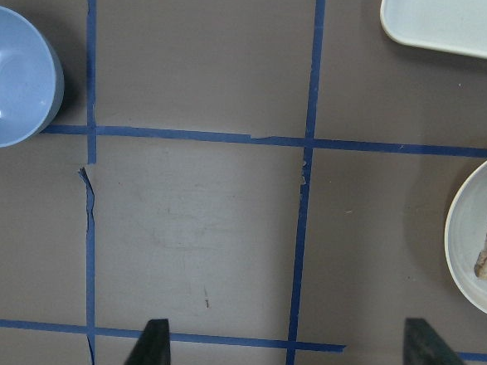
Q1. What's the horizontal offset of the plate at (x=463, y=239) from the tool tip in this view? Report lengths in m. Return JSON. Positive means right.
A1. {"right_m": 0.217}

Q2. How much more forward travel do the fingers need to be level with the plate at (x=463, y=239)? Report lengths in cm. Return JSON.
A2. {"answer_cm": 26.5}

